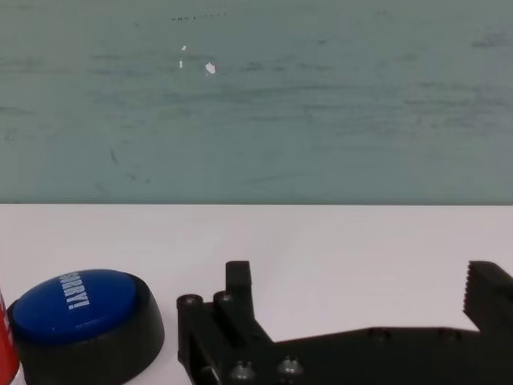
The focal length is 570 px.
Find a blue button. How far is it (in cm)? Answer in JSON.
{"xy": [76, 306], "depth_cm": 28.7}
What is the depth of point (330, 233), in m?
0.436
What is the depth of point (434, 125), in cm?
44.7
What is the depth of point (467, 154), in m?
0.448
